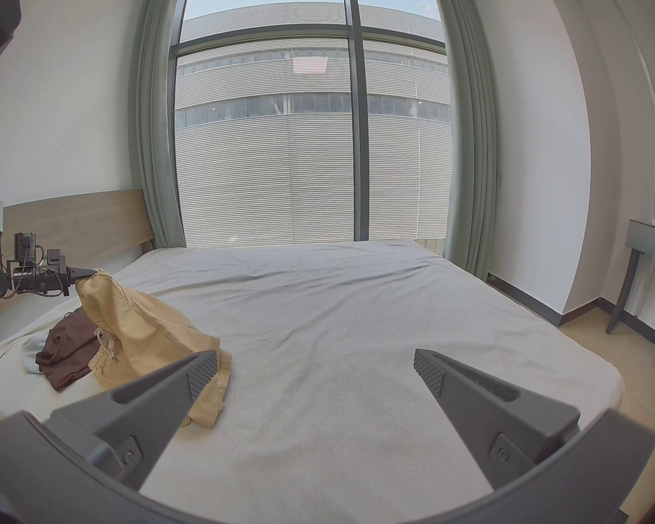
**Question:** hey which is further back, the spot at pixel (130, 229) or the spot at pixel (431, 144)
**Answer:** The spot at pixel (431, 144).

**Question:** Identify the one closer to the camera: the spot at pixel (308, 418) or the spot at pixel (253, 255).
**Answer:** The spot at pixel (308, 418).

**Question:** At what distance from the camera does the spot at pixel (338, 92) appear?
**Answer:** 4.2 feet.

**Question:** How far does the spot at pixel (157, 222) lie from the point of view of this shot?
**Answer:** 4.2 feet.

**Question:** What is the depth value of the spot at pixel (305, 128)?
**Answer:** 4.4 feet.

